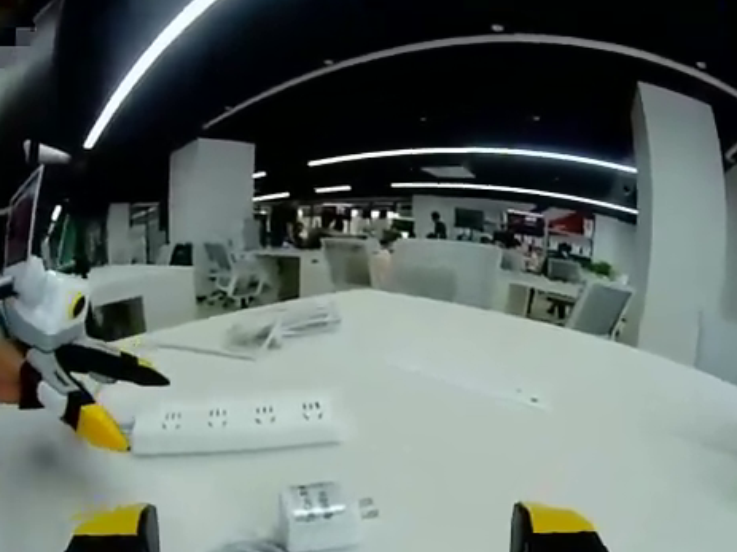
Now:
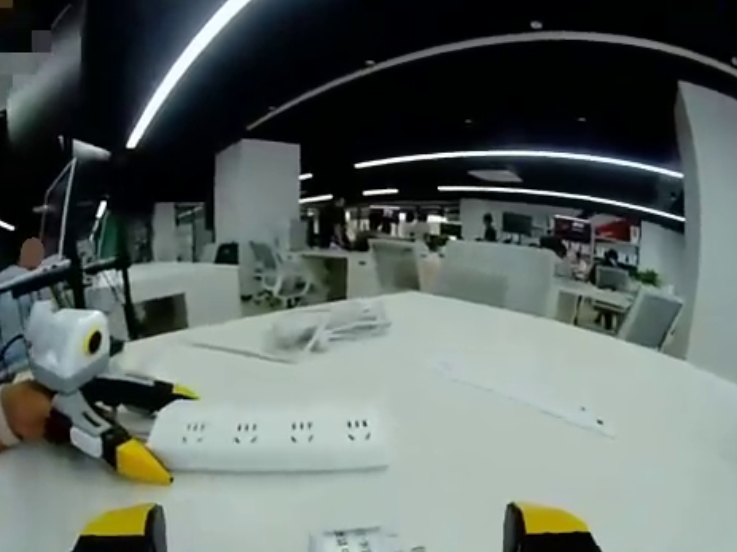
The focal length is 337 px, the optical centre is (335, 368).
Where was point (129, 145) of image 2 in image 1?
[86, 146]
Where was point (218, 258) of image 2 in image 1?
[173, 260]
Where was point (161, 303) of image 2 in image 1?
[118, 307]
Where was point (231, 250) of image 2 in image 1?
[185, 251]
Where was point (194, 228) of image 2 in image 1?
[148, 229]
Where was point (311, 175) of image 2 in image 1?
[264, 173]
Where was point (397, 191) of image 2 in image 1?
[349, 188]
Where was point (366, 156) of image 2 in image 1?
[320, 154]
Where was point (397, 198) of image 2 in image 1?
[349, 195]
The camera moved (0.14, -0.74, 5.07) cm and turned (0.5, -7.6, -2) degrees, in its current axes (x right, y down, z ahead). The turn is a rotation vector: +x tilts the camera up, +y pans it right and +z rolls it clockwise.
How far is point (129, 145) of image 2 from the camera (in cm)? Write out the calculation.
Same point in image 1: (86, 146)
Lens distortion: too large to triangulate
Depth by eye ≈ 338.7 cm
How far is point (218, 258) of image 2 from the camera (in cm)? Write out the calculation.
Same point in image 1: (173, 260)
Lens distortion: too large to triangulate
Depth by eye ≈ 400.5 cm
